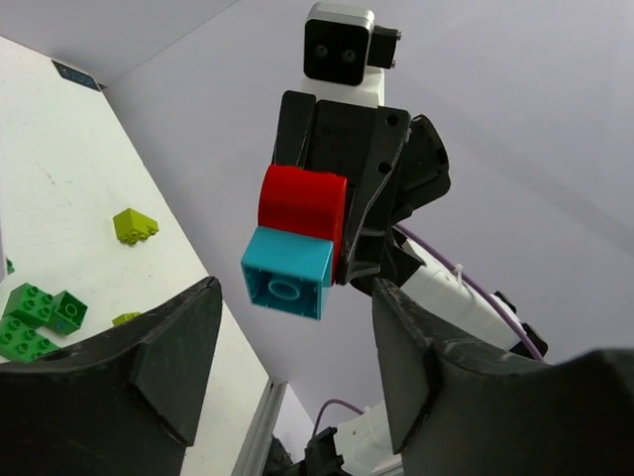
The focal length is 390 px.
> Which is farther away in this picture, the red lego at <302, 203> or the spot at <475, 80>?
The spot at <475, 80>
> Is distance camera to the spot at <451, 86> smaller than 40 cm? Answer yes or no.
No
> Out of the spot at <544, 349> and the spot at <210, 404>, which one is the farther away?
The spot at <210, 404>
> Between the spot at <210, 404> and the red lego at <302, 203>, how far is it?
52.7 cm
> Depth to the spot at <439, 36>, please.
72.8 cm
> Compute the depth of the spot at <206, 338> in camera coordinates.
12.6 cm
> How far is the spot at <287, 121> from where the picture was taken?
23.9 cm
